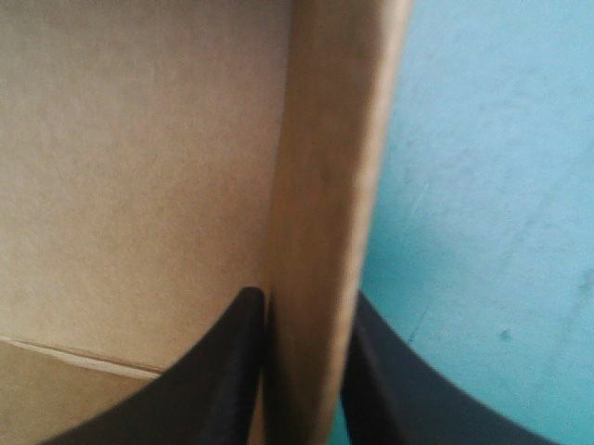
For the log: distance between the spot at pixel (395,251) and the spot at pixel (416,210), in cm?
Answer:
Straight line: 1.9cm.
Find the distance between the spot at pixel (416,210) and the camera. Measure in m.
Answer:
That's 0.187m.
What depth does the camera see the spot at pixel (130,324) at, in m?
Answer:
The spot at pixel (130,324) sits about 0.197m away.
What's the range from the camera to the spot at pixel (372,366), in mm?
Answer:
The camera is 84mm from the spot at pixel (372,366).
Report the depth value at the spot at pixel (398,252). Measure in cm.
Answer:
It's 18.9cm away.
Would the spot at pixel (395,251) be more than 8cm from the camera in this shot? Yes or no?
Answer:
yes
